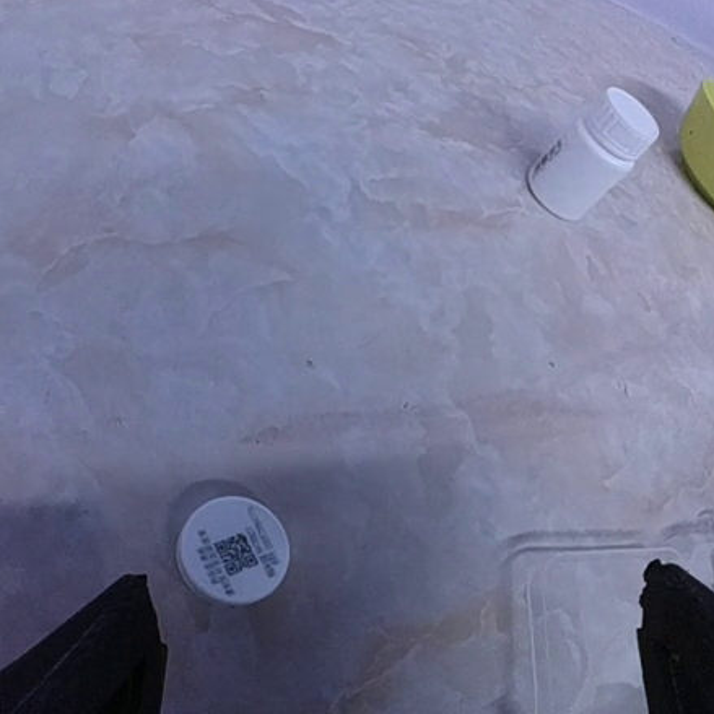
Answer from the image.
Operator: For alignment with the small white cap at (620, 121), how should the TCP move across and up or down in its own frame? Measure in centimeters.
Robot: Right by 9.0 centimeters, up by 6.9 centimeters.
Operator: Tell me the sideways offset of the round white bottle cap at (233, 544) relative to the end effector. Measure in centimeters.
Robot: Left by 3.7 centimeters.
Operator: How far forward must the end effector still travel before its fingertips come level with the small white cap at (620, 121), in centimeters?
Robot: About 15.7 centimeters.
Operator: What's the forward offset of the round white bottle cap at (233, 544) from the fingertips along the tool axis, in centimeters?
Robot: About 2.4 centimeters.
